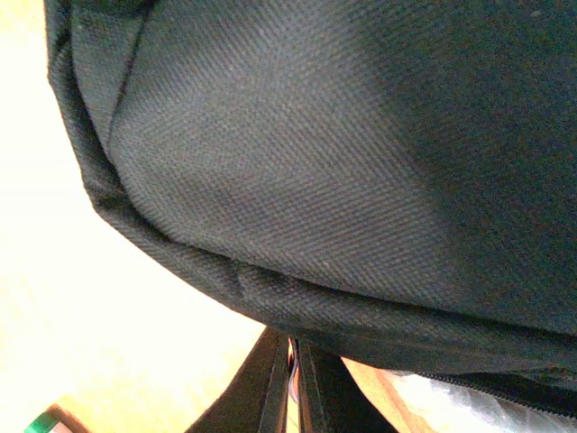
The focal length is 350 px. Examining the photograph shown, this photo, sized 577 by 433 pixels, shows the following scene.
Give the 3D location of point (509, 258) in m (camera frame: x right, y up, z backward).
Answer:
(0.031, -0.006, -0.050)

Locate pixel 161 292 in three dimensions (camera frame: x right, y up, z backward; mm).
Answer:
(-50, -30, -140)

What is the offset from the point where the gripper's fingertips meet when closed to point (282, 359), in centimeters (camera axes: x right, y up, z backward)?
(-0.2, 0.2, 1.6)

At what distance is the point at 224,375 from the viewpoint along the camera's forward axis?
0.14 meters

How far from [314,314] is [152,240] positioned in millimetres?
30

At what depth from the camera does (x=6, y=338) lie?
146mm

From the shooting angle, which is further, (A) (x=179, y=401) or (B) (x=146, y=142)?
(A) (x=179, y=401)

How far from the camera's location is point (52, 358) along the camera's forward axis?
5.74 inches

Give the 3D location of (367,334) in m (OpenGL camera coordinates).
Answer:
(0.013, -0.019, -0.057)

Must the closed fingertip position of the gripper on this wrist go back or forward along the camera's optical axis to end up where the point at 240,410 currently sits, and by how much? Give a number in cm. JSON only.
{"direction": "back", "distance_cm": 4.1}

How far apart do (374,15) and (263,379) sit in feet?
0.20

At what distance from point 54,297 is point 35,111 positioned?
0.07 meters

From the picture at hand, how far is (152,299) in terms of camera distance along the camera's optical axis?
14.0 centimetres

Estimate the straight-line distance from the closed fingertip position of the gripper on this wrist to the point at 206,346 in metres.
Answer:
0.06

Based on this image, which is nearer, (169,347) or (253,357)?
(253,357)

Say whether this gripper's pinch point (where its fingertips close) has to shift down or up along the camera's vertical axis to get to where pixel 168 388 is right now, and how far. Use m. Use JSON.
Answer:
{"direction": "down", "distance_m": 0.037}

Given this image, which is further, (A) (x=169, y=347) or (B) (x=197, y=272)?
(A) (x=169, y=347)

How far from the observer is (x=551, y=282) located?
0.05m

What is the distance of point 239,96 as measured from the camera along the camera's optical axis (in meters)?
0.05

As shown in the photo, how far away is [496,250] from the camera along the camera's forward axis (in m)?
0.05

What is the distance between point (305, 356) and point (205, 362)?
81 mm

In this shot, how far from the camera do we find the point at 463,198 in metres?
0.05

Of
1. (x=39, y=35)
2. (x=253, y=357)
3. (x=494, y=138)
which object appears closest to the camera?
(x=494, y=138)

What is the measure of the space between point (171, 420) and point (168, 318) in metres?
0.04

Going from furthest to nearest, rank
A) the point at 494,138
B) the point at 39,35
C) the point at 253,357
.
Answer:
the point at 39,35 → the point at 253,357 → the point at 494,138

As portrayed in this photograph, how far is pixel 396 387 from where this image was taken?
0.456 feet

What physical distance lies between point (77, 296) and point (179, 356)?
1.89 inches
